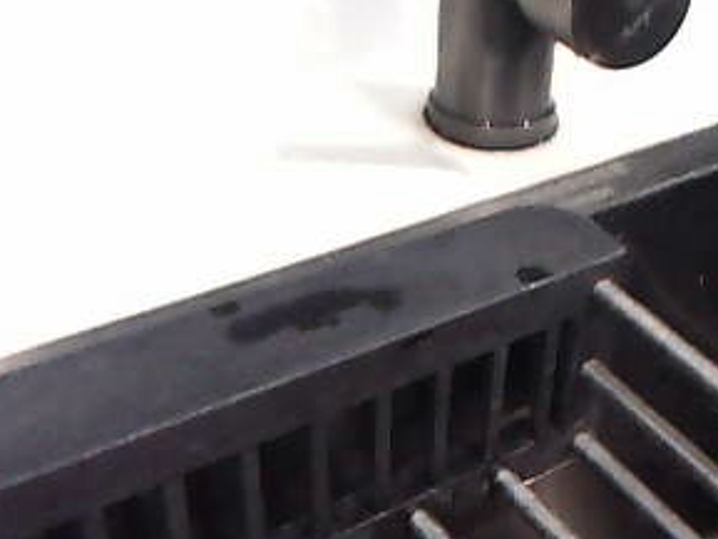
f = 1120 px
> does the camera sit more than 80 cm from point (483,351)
Nope
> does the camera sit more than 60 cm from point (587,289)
Nope
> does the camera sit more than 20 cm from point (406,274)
Yep
